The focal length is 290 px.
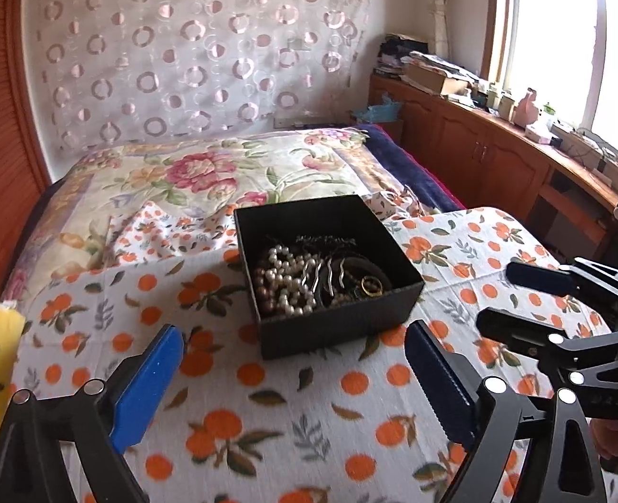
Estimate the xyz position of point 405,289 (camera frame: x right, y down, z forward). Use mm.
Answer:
(70, 28, 202)

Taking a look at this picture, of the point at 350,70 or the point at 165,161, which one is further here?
the point at 350,70

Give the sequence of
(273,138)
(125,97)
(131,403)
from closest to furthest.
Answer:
(131,403) → (273,138) → (125,97)

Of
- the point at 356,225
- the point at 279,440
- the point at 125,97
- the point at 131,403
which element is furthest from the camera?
the point at 125,97

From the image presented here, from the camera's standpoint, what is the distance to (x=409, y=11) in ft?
5.260

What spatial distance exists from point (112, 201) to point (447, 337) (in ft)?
3.210

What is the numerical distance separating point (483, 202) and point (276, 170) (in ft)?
3.571

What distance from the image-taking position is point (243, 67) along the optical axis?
1621 mm

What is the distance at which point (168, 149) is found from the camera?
1.121 meters

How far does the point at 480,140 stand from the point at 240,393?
1559 millimetres

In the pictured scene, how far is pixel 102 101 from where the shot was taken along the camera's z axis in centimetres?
137.3

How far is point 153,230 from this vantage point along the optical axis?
26.76 inches

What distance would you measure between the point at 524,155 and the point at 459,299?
1.218 meters

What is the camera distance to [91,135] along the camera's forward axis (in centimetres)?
147.1

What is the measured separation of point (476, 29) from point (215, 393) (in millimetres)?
2264

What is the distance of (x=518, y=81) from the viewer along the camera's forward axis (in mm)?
1293

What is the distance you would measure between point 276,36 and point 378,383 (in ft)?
6.646

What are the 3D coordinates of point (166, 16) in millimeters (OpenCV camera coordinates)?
(-850, -1433, 1196)

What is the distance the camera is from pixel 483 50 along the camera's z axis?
132.8 centimetres

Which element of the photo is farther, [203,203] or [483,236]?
[203,203]

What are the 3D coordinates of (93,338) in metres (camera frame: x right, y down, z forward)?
(-0.193, 0.081, 0.204)

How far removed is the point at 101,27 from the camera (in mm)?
1043

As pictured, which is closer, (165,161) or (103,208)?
(103,208)
